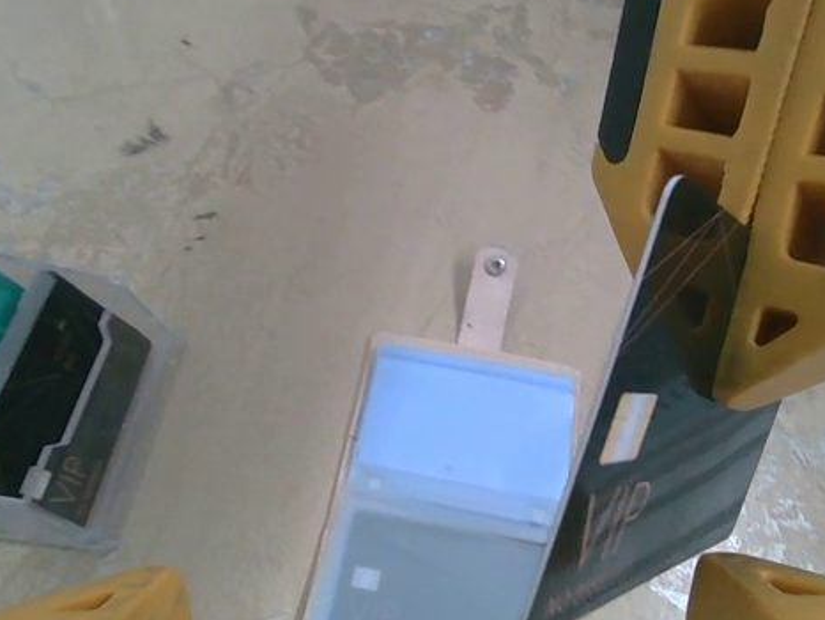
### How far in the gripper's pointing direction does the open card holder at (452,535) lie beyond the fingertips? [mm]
157

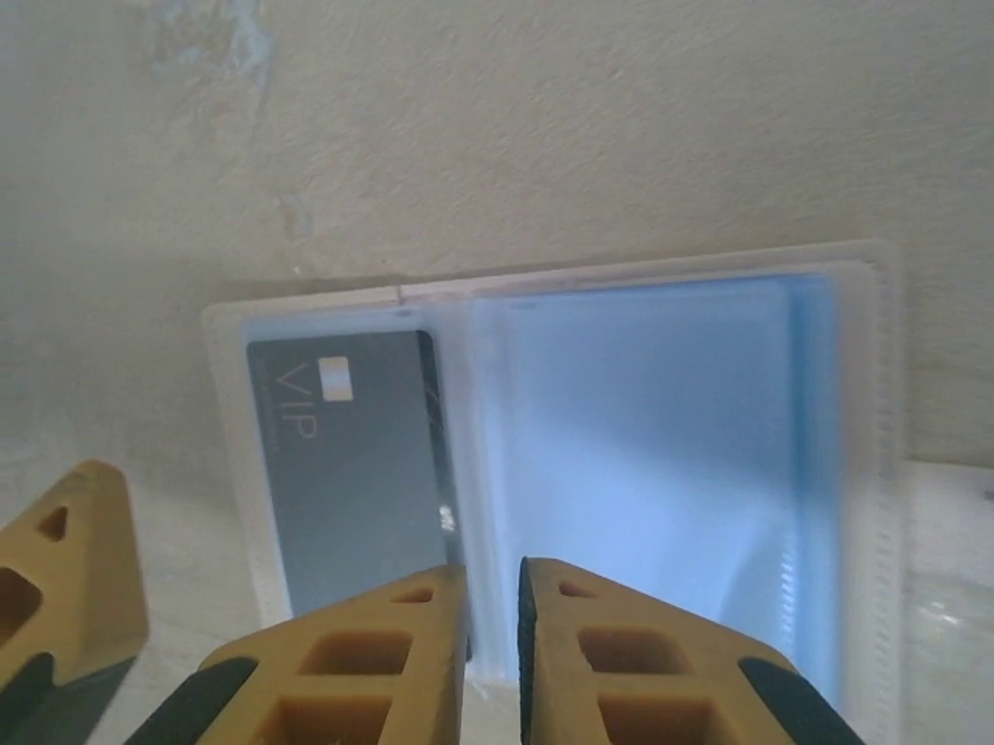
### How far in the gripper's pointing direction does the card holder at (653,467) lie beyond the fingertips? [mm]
38

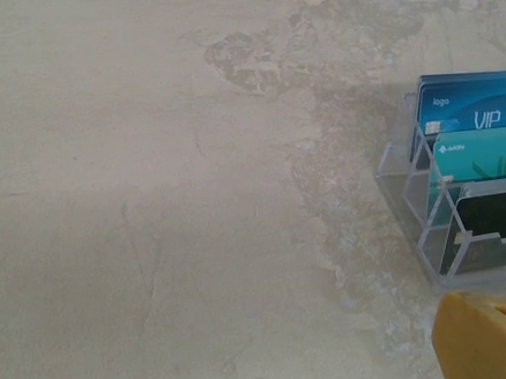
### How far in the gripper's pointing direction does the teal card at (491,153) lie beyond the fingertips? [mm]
193

